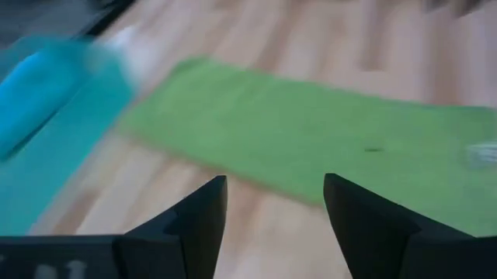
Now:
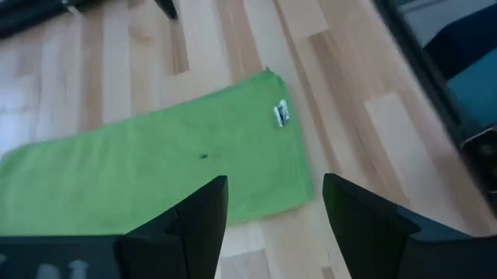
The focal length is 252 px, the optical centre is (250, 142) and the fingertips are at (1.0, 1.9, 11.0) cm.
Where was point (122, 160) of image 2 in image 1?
[282, 110]
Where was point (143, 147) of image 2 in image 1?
[307, 110]
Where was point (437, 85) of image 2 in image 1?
out of view
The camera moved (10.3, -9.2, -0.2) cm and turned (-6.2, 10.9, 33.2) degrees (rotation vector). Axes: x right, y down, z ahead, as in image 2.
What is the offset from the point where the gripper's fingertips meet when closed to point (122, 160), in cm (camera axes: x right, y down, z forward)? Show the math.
Same point in image 1: (282, 110)
Lens distortion: small
Corrected for the turn = (282, 110) rotated by (6.2, -10.9, -33.2) degrees = (206, 84)
Disparity in x = 206 - 122 = 84 px
Pixels from centre = 206 - 250 = -44 px
Depth = (focal length * move right - pixels from centre * move ahead) / disparity = (252 * 10.3 - (-44) * (-0.2)) / 84 = (2595.6 - 8.8) / 84 = 2586.8 / 84 = 30.8 cm
Right of the camera ≈ -15.8 cm
Down from the camera ≈ 2.2 cm
From the fingertips = (right, down, depth) - fingertips = (-15.8, 2.2, 30.8) - (1.0, 1.9, 11.0) = (-16.8, 0.3, 19.8) cm
Between the fingers? no
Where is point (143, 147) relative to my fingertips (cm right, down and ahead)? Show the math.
Same point in image 1: (307, 110)
Lens distortion: small
Corrected for the turn = (307, 110) rotated by (6.2, -10.9, -33.2) degrees = (227, 71)
Disparity in x = 227 - 143 = 84 px
Pixels from centre = 227 - 250 = -23 px
Depth = (focal length * move right - pixels from centre * move ahead) / disparity = (252 * 10.3 - (-23) * (-0.2)) / 84 = (2595.6 - 4.6) / 84 = 2591 / 84 = 30.8 cm
Right of the camera ≈ -13.2 cm
Down from the camera ≈ 0.7 cm
From the fingertips = (right, down, depth) - fingertips = (-13.2, 0.7, 30.8) - (1.0, 1.9, 11.0) = (-14.2, -1.2, 19.8) cm
Between the fingers? no
